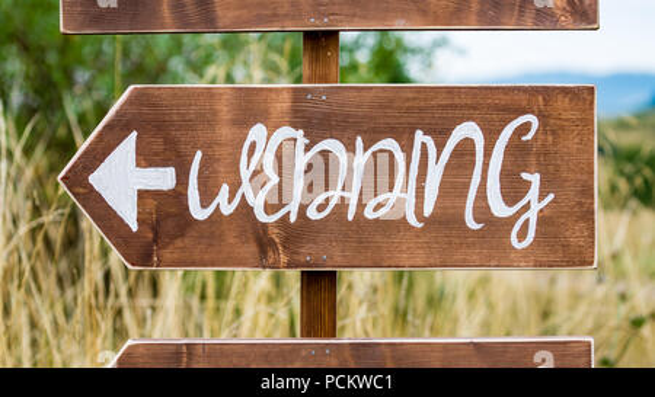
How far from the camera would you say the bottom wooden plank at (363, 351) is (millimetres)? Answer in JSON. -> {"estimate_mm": 1096}
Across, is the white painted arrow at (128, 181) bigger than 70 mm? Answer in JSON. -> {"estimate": true}
